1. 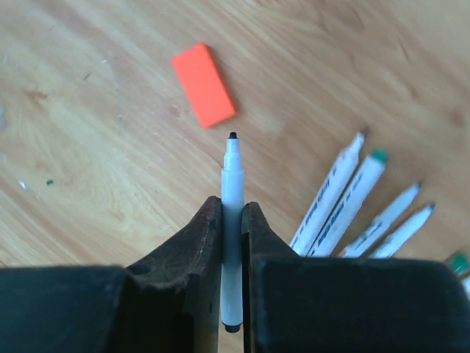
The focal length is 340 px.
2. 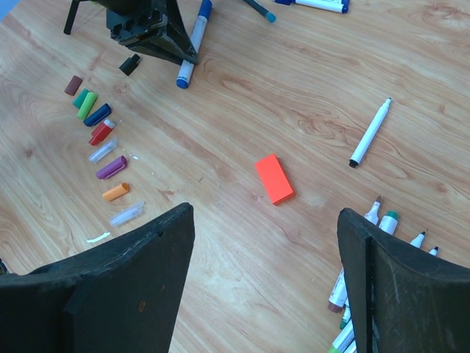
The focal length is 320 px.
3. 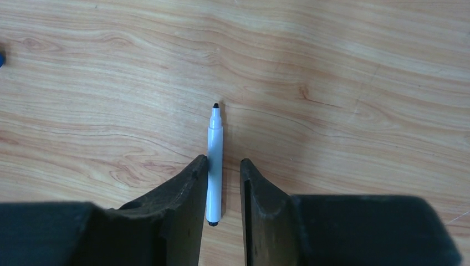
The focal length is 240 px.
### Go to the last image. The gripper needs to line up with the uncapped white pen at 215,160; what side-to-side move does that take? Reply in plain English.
Roughly 5 mm to the left for the uncapped white pen at 215,160.

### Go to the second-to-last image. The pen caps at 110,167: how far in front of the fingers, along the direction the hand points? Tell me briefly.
179 mm from the fingertips.

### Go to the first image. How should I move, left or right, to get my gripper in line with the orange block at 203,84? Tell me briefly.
Hmm, left.

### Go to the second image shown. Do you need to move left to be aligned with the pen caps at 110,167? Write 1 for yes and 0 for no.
1

